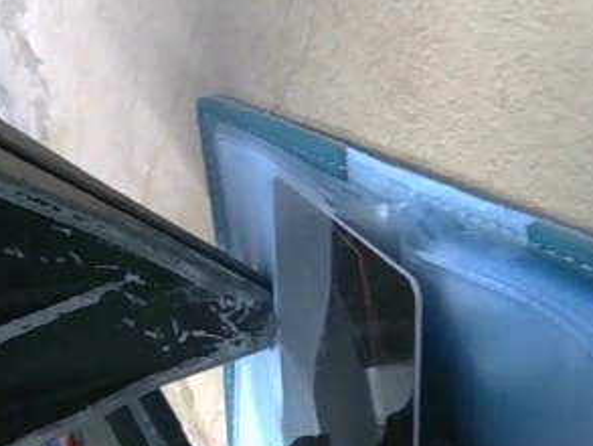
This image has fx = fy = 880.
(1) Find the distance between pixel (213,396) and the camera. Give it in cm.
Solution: I'd say 25.0 centimeters.
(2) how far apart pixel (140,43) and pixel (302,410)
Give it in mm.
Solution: Roughly 102 millimeters in a straight line.
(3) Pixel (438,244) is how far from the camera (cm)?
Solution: I'd say 12.3 centimeters.
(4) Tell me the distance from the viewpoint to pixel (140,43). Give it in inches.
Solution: I'd say 8.8 inches.
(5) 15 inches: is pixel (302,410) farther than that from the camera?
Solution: No
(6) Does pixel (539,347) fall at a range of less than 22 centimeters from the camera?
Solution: Yes
